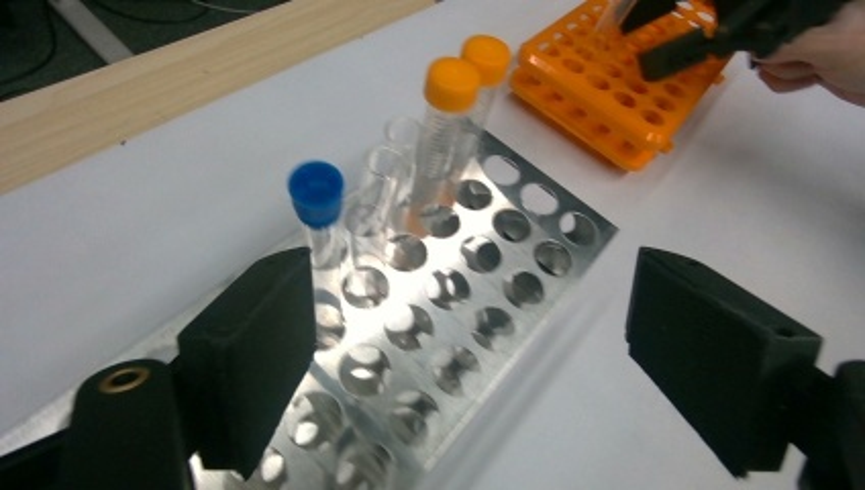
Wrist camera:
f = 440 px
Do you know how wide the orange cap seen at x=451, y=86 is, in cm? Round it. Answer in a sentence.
Measured across, the orange cap seen at x=451, y=86 comes to 2 centimetres.
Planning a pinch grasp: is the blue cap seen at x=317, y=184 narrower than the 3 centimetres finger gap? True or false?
True
